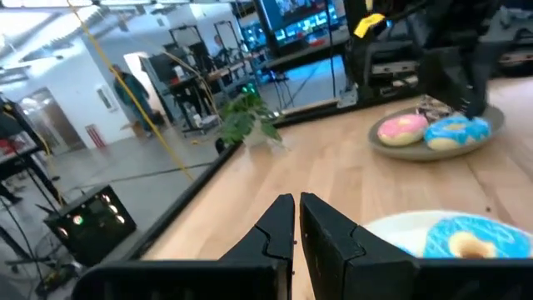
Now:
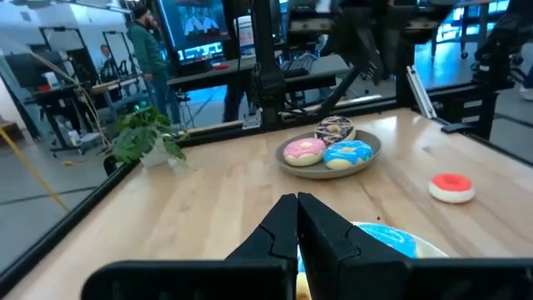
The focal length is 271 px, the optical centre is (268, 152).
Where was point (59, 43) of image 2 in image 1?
[183, 40]
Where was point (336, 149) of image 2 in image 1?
[441, 127]
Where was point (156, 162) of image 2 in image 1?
[256, 142]
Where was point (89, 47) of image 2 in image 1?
[205, 40]
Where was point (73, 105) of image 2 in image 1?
[196, 92]
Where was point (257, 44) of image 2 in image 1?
[348, 18]
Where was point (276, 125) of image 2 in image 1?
[374, 101]
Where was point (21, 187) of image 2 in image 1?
[165, 162]
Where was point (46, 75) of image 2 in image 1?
[175, 69]
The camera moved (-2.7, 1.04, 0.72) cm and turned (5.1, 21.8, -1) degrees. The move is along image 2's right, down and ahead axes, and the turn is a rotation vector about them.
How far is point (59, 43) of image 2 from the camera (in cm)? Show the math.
Same point in image 1: (183, 40)
Lens distortion: small
Without the rotation = (183, 40) rotated by (-5.1, -21.8, 1) degrees = (56, 43)
Parallax in x = 56 - 59 = -3 px, too small to triangulate
Estimated depth: about 385.0 cm
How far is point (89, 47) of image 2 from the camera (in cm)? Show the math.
Same point in image 1: (205, 40)
Lens distortion: small
Without the rotation = (205, 40) rotated by (-5.1, -21.8, 1) degrees = (86, 48)
Parallax in x = 86 - 89 = -3 px, too small to triangulate
Estimated depth: about 411.5 cm
